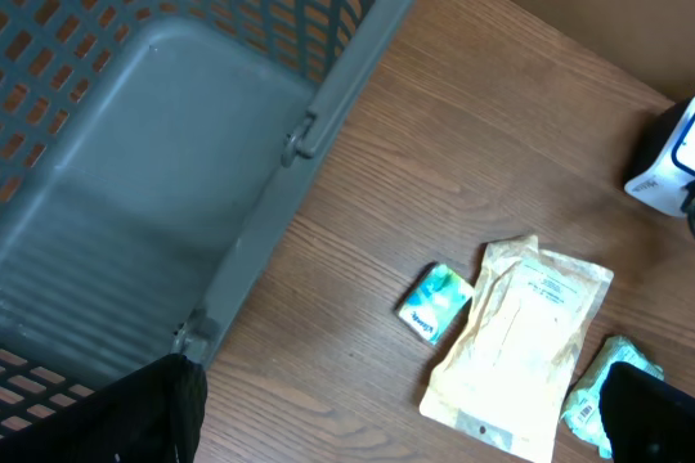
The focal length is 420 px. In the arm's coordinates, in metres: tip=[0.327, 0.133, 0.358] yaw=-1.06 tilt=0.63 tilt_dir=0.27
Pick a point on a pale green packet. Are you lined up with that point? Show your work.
Pale green packet: pixel (440, 295)
Spot straight below the gripper: (339, 314)
Offset right in the image ~ 0.104 m
Offset up in the image ~ 0.022 m
Image right, in the arm's axes = (cos(yaw), sin(yaw)) = (cos(-1.06), sin(-1.06)) = (0.489, -0.872)
Image up, in the arm's axes = (-sin(yaw), cos(yaw)) = (0.872, 0.489)
Move = offset right * image right + offset up * image up = 0.104 * (0.489, -0.872) + 0.022 * (0.872, 0.489) = (0.070, -0.080) m
New position = tip + move = (0.327, 0.133) + (0.070, -0.080) = (0.397, 0.053) m
Distance to move = sqrt(0.070**2 + (-0.080)**2) = 0.106 m
Lined up (within 0.02 m)? 0.106 >= 0.02, so no
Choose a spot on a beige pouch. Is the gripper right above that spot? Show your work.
Beige pouch: pixel (501, 378)
Spot straight below the gripper: (339, 314)
Offset right in the image ~ 0.168 m
Offset up in the image ~ -0.064 m
Image right, in the arm's axes = (cos(yaw), sin(yaw)) = (cos(-1.06), sin(-1.06)) = (0.489, -0.872)
Image up, in the arm's axes = (-sin(yaw), cos(yaw)) = (0.872, 0.489)
Move = offset right * image right + offset up * image up = 0.168 * (0.489, -0.872) + (-0.064) * (0.872, 0.489) = (0.026, -0.178) m
New position = tip + move = (0.327, 0.133) + (0.026, -0.178) = (0.353, -0.045) m
Distance to move = sqrt(0.026**2 + (-0.178)**2) = 0.180 m
Lined up (within 0.02 m)? 0.180 >= 0.02, so no
